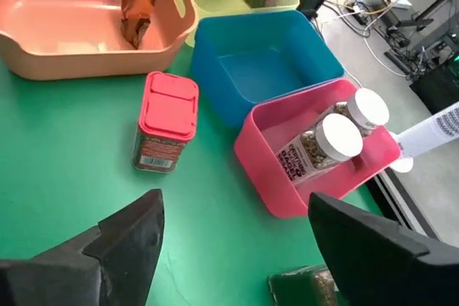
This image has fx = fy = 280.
**Question:** Okay, and how long is the red-lidded tin at pixel (168, 116)? Round it. Use a full sentence.
**Answer:** At full length, the red-lidded tin at pixel (168, 116) measures close to 10 centimeters.

**Question:** Teleop here, how wide is the red-lidded tin at pixel (168, 116) so I can set the jaws? Round it. Use a full sentence.
**Answer:** To grasp the red-lidded tin at pixel (168, 116), the gripper must open about 5 centimeters.

**Question:** What's the as-the-crow-flies distance from the brown packet at pixel (139, 20) to the red-lidded tin at pixel (168, 116)? Round it. Use a full sentence.
**Answer:** The brown packet at pixel (139, 20) and the red-lidded tin at pixel (168, 116) are 16 centimeters apart.

**Question:** farther from camera: the red-lidded tin at pixel (168, 116) or the brown packet at pixel (139, 20)? Use a full sentence.
**Answer:** Of the red-lidded tin at pixel (168, 116) and the brown packet at pixel (139, 20), the one with the larger depth is the brown packet.

